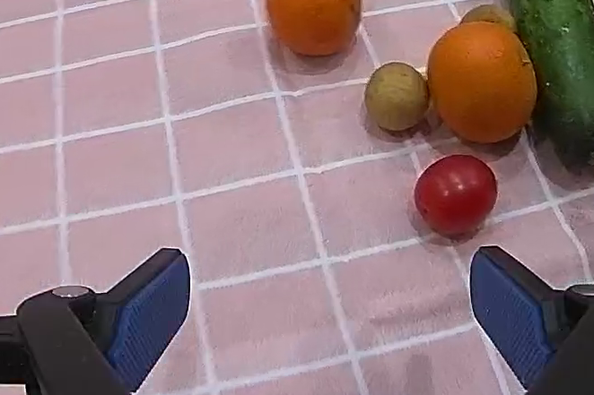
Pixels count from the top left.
Is the breadth of the tomato smaller than 0.07 metres? -> yes
